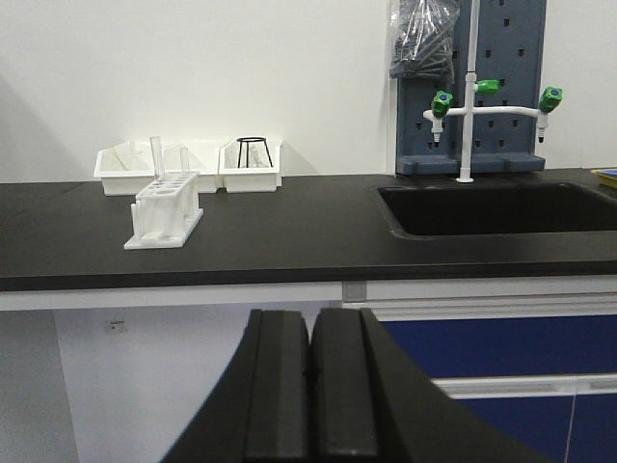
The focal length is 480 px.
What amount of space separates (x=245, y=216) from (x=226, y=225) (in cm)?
6.9

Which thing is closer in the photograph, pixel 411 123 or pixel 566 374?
pixel 566 374

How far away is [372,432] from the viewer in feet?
0.26

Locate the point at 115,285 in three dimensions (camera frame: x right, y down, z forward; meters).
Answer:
(-0.296, 0.106, 0.740)

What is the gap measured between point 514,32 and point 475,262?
884 mm

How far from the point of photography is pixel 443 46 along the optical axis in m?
1.28

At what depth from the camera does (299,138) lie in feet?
4.71

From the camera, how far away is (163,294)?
750mm

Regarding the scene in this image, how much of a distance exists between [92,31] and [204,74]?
32.6 centimetres

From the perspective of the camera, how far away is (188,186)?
0.97 meters

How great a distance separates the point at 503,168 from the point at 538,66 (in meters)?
0.30

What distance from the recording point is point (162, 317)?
1170 millimetres

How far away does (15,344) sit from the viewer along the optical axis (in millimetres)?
1010

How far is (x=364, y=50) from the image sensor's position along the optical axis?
4.489 feet

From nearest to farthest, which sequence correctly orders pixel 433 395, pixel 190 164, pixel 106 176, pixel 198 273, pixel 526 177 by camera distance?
pixel 433 395 < pixel 198 273 < pixel 106 176 < pixel 526 177 < pixel 190 164

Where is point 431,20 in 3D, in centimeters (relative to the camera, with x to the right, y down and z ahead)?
(32.9, -52.2, 128.6)

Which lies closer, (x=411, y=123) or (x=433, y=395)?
(x=433, y=395)

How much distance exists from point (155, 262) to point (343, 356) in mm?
721

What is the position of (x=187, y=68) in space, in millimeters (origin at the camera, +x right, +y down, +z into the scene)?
(-345, -422, 1376)

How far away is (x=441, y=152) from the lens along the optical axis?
141.6cm

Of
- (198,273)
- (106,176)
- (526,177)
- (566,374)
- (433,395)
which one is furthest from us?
(526,177)

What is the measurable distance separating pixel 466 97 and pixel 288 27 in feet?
1.72

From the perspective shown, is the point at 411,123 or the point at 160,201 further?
the point at 411,123
